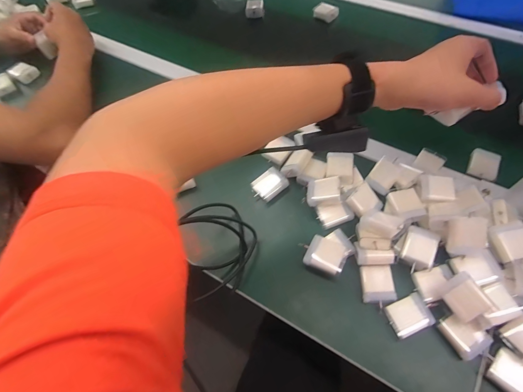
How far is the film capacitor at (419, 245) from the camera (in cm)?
37.8
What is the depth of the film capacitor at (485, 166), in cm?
45.2
